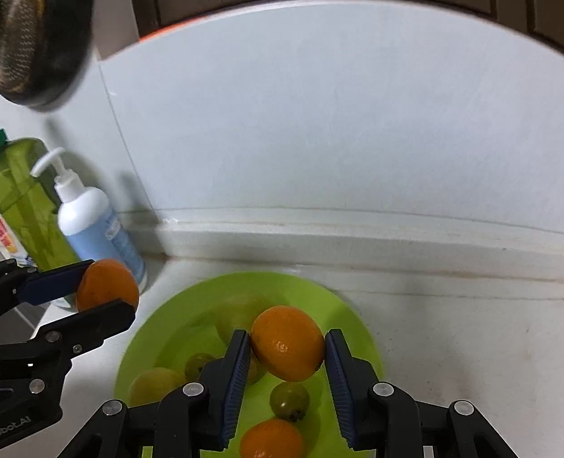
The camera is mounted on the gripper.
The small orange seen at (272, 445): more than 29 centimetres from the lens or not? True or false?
False
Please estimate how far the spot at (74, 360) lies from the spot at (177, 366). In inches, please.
5.7
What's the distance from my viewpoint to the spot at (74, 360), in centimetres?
22.0
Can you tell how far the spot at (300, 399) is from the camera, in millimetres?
158
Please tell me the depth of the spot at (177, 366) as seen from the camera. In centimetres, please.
20.6
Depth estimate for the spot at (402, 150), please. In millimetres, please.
204
